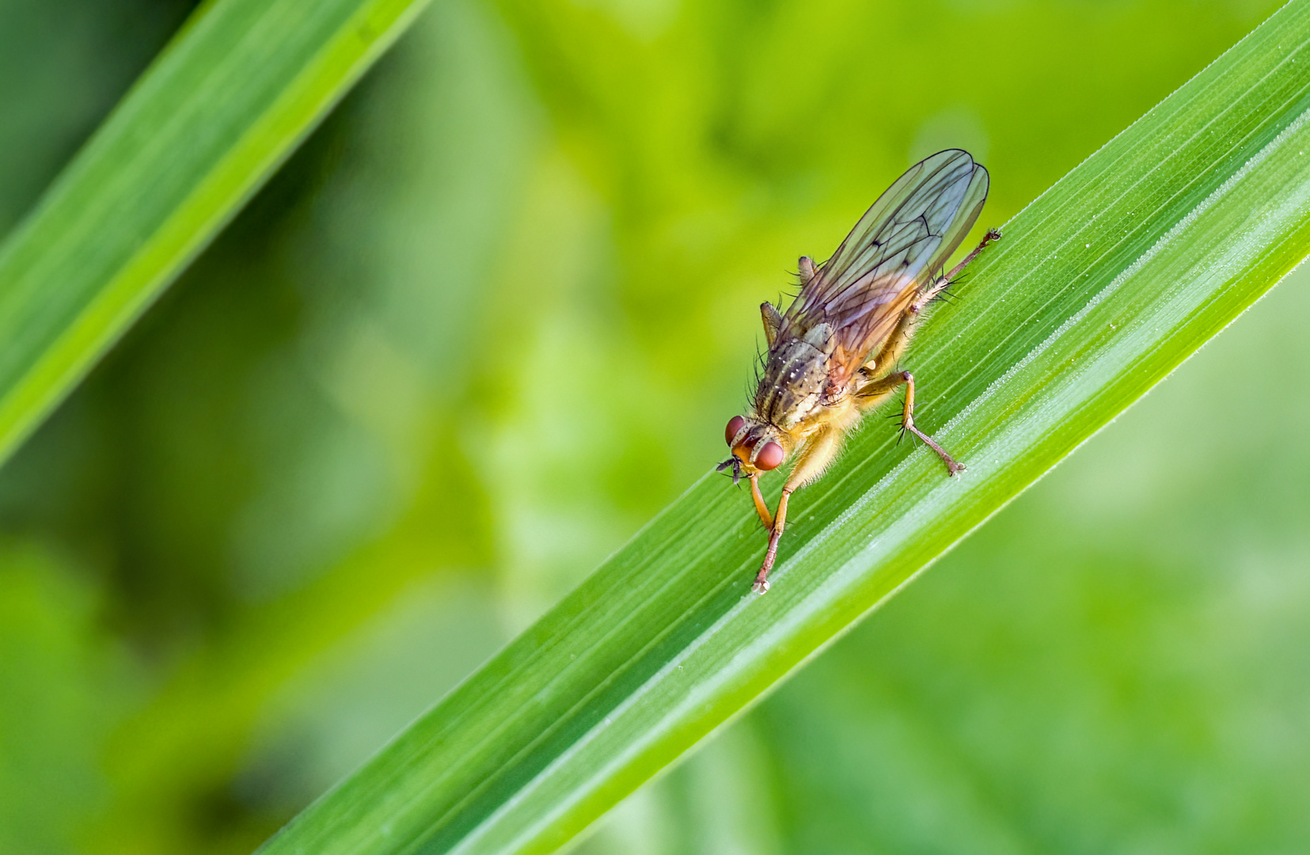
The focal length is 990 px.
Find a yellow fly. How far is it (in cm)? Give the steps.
Location: (853, 330)
Edge pixels: (755, 590), (963, 153)
Size in the image = sqrt((963 - 755)**2 + (590 - 153)**2) = 484 px
Physical size ~ 1.3 cm
Depth = focal length * physical size / size in the image = 990 * 1.3 / 484 = 2.7 cm
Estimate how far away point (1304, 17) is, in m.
0.020
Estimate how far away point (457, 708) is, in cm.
2.0
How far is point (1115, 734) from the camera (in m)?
0.025
